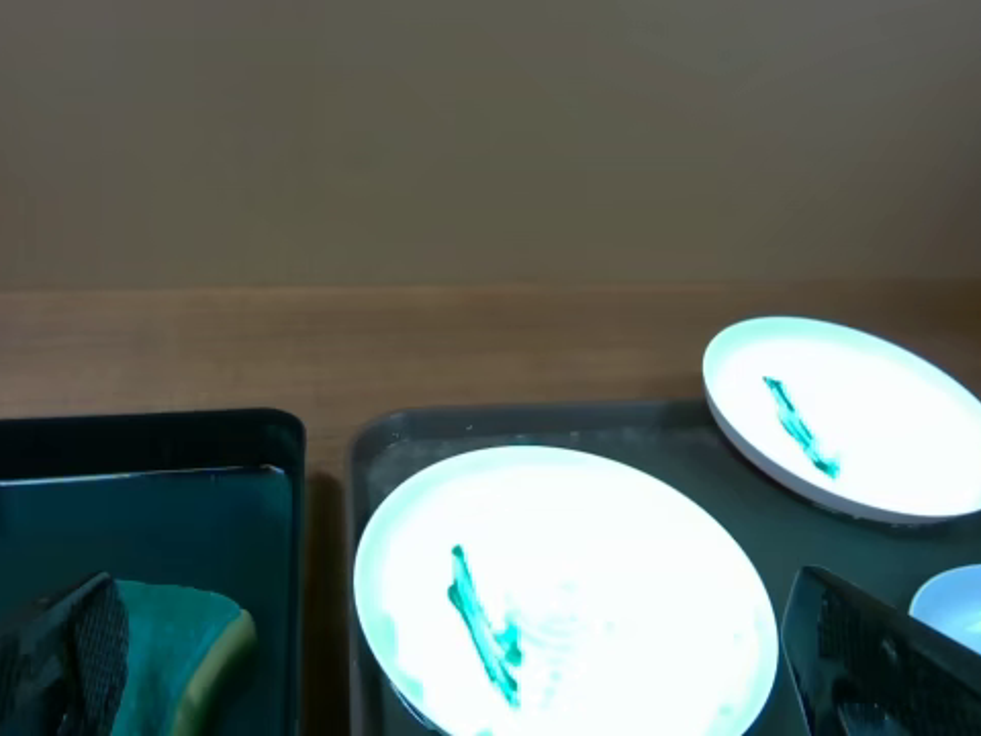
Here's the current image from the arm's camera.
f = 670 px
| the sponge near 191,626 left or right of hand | Left. |
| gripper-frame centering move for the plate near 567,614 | Right: 5.0 cm; down: 16.1 cm. |
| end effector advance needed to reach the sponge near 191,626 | 11.1 cm. |
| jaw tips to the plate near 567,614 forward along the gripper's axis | 15.2 cm. |
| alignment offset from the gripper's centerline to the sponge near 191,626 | Left: 10.1 cm; down: 12.6 cm. |
